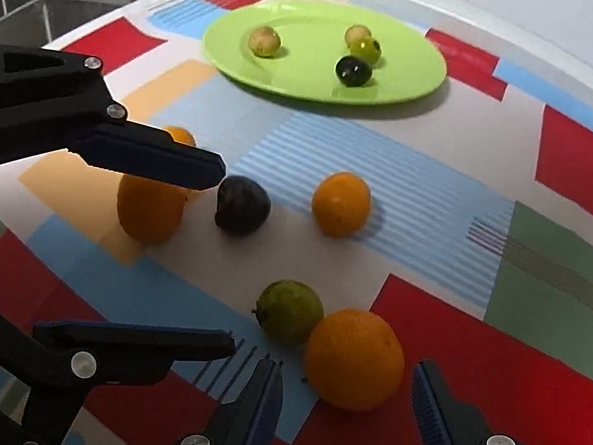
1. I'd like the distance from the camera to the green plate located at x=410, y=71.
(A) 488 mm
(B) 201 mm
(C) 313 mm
(C)
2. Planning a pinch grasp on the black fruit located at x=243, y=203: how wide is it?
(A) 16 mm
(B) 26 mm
(B)
